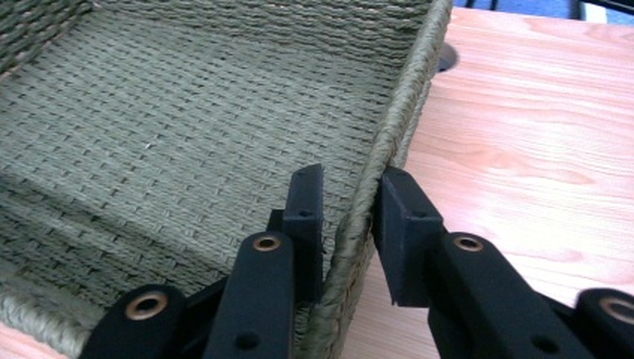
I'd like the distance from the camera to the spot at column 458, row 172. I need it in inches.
About 8.8 inches
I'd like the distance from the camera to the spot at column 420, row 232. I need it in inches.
About 2.9 inches
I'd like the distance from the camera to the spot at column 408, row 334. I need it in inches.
About 6.8 inches
